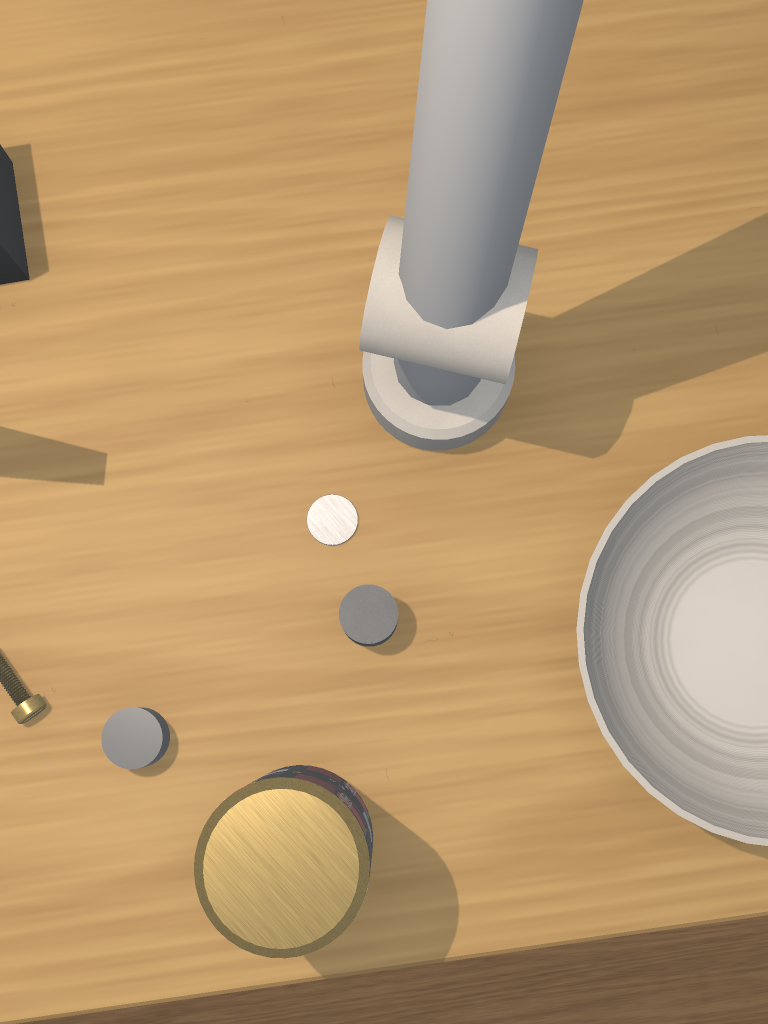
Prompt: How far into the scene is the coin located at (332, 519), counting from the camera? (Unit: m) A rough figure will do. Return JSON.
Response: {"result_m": 0.65}

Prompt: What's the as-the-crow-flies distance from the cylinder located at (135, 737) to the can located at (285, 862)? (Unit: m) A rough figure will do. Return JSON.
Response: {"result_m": 0.13}

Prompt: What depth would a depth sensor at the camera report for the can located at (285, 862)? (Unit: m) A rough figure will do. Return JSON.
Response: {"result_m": 0.51}

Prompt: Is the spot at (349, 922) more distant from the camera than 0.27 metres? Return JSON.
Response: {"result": true}

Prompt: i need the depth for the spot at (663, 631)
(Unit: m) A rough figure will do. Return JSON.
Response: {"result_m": 0.64}

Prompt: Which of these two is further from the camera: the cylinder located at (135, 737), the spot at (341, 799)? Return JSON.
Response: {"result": "cylinder located at (135, 737)"}

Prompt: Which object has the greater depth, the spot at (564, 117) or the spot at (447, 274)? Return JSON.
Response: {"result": "spot at (564, 117)"}

